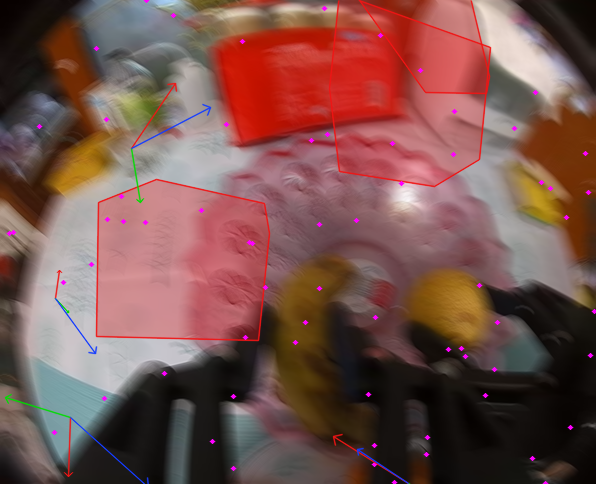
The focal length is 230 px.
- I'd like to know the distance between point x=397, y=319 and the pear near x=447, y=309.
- Point x=397, y=319 and the pear near x=447, y=309 sit about 8.4 cm from each other.
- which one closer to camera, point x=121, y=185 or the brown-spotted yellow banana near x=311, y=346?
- Comparing point x=121, y=185 and the brown-spotted yellow banana near x=311, y=346, the smaller distance from the camera belongs to the brown-spotted yellow banana near x=311, y=346.
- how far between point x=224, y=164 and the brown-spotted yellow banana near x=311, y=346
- The distance separating point x=224, y=164 and the brown-spotted yellow banana near x=311, y=346 is roughly 27.2 cm.
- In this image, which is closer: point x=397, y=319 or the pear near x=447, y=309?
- Comparing point x=397, y=319 and the pear near x=447, y=309, the smaller distance from the camera belongs to the pear near x=447, y=309.
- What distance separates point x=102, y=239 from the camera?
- As far as I can tell, point x=102, y=239 is 24.2 cm from the camera.
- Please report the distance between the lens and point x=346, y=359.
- Point x=346, y=359 lies at roughly 7.9 cm from the camera.
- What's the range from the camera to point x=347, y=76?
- From the lens, point x=347, y=76 is about 24.1 cm away.
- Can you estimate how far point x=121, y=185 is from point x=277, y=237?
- The real-world distance between point x=277, y=237 and point x=121, y=185 is approximately 29.8 cm.
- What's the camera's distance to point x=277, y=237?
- The depth of point x=277, y=237 is 21.0 cm.
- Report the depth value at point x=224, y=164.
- The estimated depth of point x=224, y=164 from the camera is 28.9 cm.
